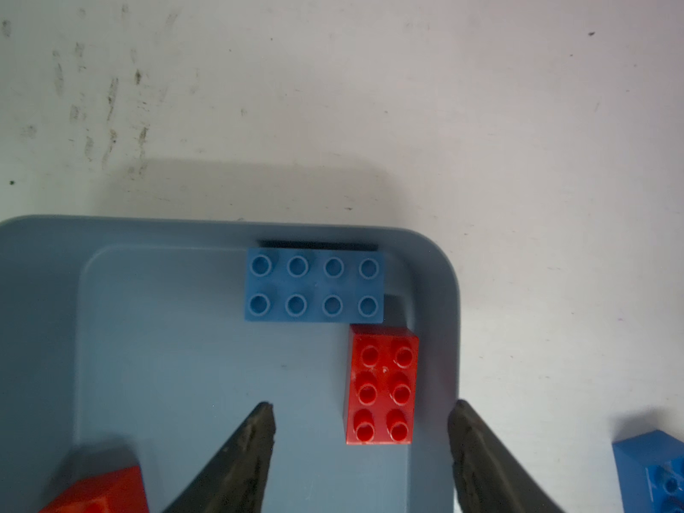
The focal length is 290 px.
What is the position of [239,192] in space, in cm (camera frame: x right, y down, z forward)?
(-5.3, -3.2, 15.6)

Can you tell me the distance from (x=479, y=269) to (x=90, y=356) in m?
0.21

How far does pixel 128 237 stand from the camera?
0.15 m

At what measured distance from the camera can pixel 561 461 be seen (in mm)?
158

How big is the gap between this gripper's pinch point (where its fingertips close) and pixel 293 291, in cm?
6.0

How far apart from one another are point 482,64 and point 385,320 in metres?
0.15

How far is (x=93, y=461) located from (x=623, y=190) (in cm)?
31.9

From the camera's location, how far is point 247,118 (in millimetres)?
155

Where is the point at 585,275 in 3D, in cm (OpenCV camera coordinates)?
(14.2, 1.1, 15.7)

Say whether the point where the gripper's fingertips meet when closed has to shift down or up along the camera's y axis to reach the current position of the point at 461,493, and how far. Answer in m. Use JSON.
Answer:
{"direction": "down", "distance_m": 0.019}

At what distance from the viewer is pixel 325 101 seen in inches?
6.13

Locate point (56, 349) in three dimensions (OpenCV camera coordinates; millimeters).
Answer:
(-133, 41, 147)

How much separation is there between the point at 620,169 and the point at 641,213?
0.03 meters

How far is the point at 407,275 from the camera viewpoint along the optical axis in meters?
0.15

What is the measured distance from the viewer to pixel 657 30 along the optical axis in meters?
0.16

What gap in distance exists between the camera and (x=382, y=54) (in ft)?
0.51

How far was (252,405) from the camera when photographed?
0.509 ft

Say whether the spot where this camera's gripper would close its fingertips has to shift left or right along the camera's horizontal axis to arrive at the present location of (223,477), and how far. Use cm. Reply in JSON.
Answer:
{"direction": "left", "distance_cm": 3.4}

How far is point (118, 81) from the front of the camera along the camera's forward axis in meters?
0.15

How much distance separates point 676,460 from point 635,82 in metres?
0.20

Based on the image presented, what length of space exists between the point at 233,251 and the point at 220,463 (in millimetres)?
99

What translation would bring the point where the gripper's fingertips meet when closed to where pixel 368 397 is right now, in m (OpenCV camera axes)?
(0.004, 0.011, 0.035)
